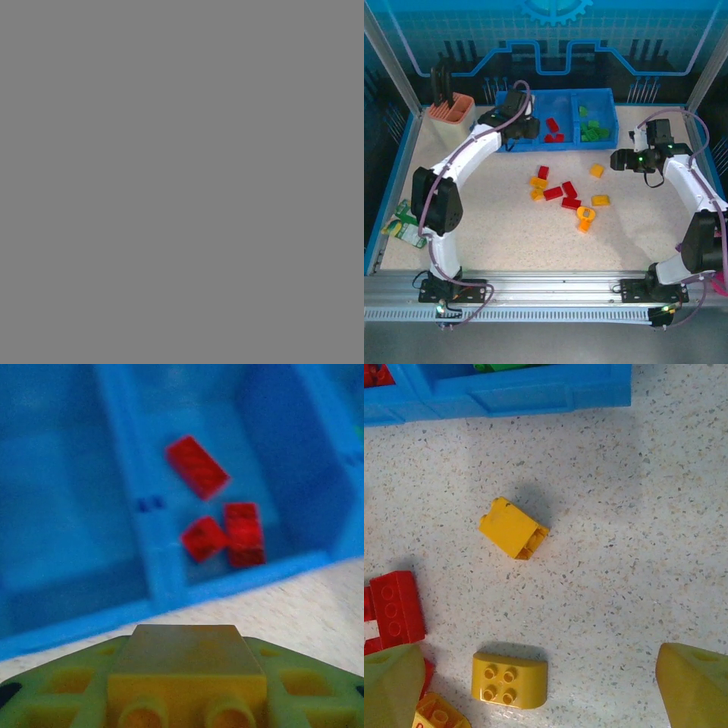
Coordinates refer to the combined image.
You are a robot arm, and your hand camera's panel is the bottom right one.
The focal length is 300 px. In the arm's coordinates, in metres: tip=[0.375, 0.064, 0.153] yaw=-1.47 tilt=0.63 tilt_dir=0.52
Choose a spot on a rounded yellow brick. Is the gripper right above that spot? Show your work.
Rounded yellow brick: pixel (510, 680)
Spot straight below the gripper: (591, 613)
Error right in the image ≈ -0.058 m
Error up in the image ≈ -0.048 m
Image right, in the arm's axes = (cos(yaw), sin(yaw)) = (cos(-1.47), sin(-1.47)) = (0.101, -0.995)
Image up, in the arm's axes = (-sin(yaw), cos(yaw)) = (0.995, 0.101)
Move = error right * image right + error up * image up = -0.058 * (0.101, -0.995) + (-0.048) * (0.995, 0.101) = (-0.054, 0.053) m
Target = tip + move = (0.375, 0.064) + (-0.054, 0.053) = (0.321, 0.117) m
Distance to move = sqrt((-0.054)^2 + 0.053^2) = 0.076 m
Lined up (within 0.02 m)? 0.076 >= 0.02, so no
